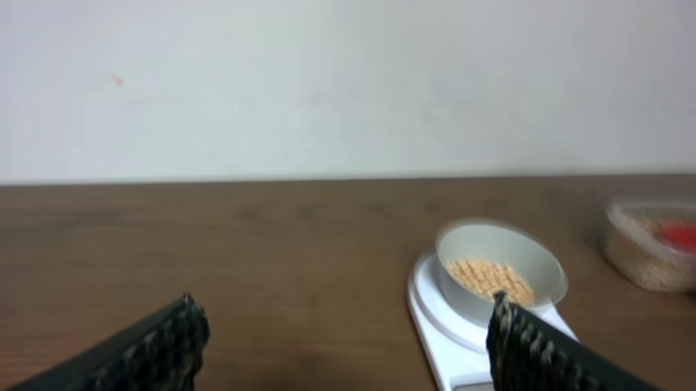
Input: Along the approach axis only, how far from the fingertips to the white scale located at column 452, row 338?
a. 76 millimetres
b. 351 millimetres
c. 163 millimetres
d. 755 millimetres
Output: c
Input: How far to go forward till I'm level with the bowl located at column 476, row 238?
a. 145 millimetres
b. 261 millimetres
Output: b
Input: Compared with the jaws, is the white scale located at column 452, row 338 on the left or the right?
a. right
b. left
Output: a
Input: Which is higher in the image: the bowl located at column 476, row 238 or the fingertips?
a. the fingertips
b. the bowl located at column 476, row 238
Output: b
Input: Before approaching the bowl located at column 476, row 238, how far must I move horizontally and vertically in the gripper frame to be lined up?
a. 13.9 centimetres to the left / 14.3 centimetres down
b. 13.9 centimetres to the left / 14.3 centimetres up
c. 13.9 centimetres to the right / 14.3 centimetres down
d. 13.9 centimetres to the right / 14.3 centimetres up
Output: c
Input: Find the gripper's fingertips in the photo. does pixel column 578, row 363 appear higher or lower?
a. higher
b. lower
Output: b
